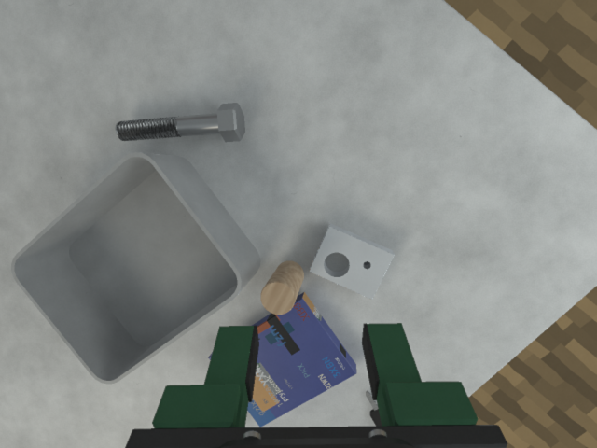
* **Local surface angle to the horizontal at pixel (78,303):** 90 deg
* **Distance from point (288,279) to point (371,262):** 8.4 centimetres
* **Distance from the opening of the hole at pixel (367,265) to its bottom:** 1.4 centimetres
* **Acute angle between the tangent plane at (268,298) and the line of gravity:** 90 deg
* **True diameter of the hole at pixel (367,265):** 0.8 centimetres
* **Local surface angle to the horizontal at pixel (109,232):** 0 deg
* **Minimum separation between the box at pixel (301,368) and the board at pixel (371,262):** 2.8 centimetres
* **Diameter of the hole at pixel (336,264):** 2.5 centimetres
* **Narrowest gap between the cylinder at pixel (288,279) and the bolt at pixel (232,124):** 12.9 centimetres
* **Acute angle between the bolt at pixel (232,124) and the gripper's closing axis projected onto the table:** 2 deg
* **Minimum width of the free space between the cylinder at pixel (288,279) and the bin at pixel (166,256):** 1.8 centimetres
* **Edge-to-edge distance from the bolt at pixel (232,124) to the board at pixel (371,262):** 11.9 centimetres
